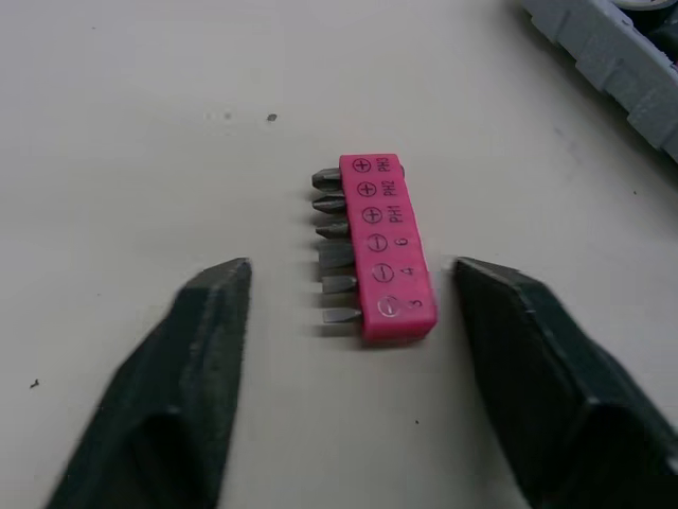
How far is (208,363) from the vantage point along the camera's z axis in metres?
0.068

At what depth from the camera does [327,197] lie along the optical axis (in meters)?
0.108

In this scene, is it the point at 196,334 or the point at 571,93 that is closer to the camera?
the point at 196,334

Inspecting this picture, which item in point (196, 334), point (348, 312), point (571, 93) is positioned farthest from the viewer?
point (571, 93)

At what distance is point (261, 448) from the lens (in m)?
0.082

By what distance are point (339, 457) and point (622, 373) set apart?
0.171 ft

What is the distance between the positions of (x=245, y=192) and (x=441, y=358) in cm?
6.7

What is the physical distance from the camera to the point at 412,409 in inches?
3.40

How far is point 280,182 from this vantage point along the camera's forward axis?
11.6 cm

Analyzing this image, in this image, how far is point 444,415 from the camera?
0.086 meters

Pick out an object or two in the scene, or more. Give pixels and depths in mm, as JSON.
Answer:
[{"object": "pink bit holder", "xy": [382, 246], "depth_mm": 95}]

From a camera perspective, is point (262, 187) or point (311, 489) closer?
point (311, 489)

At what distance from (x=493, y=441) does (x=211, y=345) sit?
5.8cm

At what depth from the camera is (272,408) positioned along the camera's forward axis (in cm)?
8.6

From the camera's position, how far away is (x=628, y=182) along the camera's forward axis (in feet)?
0.379

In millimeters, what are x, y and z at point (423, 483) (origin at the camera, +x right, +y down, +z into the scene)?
(16, 44, 80)

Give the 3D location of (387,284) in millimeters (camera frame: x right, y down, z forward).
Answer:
(10, 7, 91)

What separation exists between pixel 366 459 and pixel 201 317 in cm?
4.3
